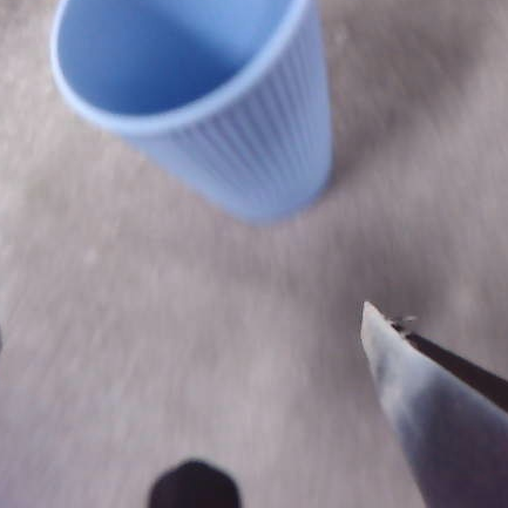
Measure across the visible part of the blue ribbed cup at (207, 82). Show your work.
Actual span ≈ 8.5 cm
Endpoints: (56, 82), (326, 82)
Apparent span = 326 - 56 = 270 px
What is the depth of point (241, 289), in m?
0.23
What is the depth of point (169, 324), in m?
0.23
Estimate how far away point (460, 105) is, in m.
0.22
